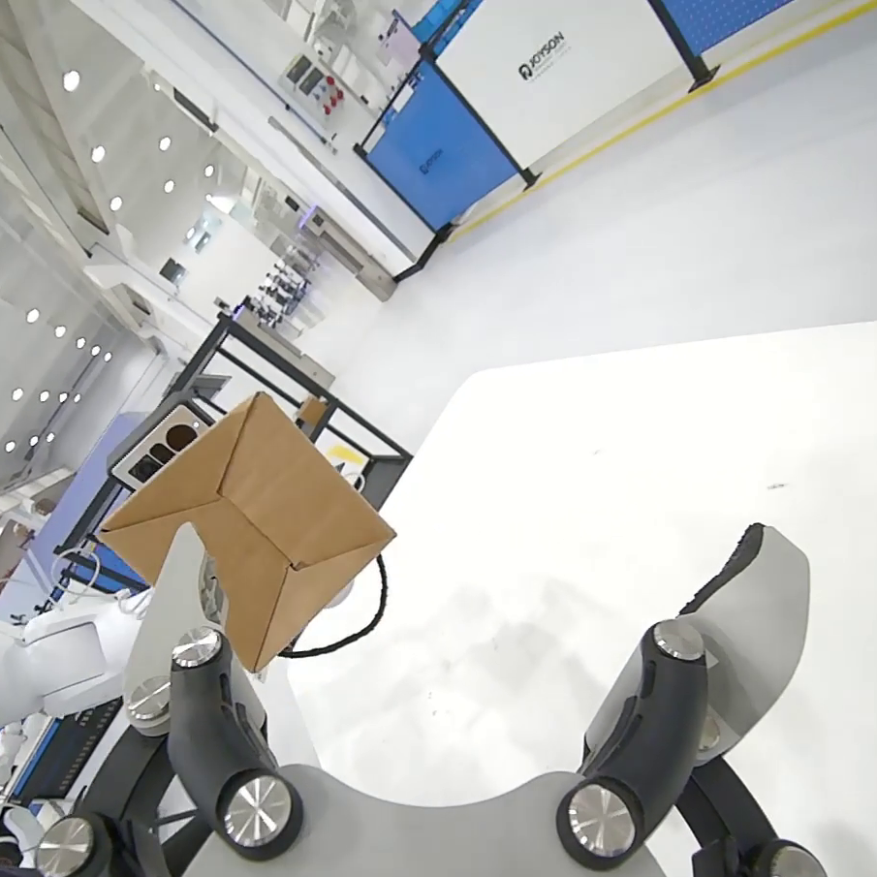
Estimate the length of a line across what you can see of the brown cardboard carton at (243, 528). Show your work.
True span ≈ 8.1 cm
Edges: (174, 458), (323, 608)
Apparent span = √((323 − 174)² + (608 − 458)²) = 211 px
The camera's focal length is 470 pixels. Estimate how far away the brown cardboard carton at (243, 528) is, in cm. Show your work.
Distance from the camera = focal length × true span / apparent span = 470 × 8.1 / 211 = 18.0 cm
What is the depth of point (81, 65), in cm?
331.8
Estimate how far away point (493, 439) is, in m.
0.657
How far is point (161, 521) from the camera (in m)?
0.175
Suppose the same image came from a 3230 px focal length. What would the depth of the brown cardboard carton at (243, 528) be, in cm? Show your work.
Distance from the camera = focal length × true span / apparent span = 3230 × 8.1 / 211 = 124.0 cm
